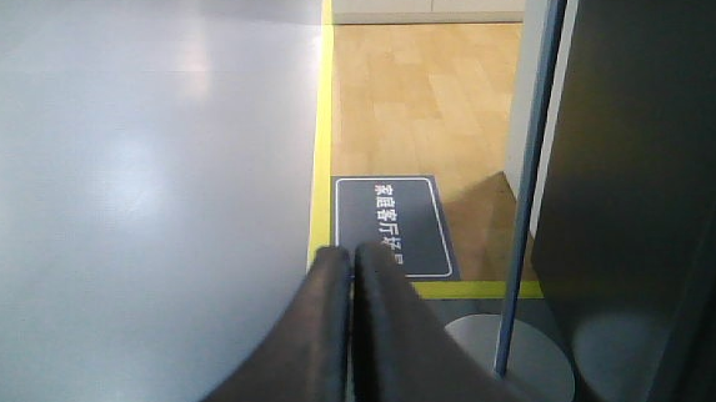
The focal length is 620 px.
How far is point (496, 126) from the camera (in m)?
2.03
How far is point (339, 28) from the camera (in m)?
2.90
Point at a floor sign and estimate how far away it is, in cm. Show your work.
Position in the image: (390, 224)
Opposite edges: (333, 227), (446, 227)
Size in the image = 446 - 333 = 113 px
Physical size: about 29.0 cm
Distance from the camera = focal length * physical size / size in the image = 620 * 29.0 / 113 = 159.1 cm
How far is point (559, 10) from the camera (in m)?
0.77
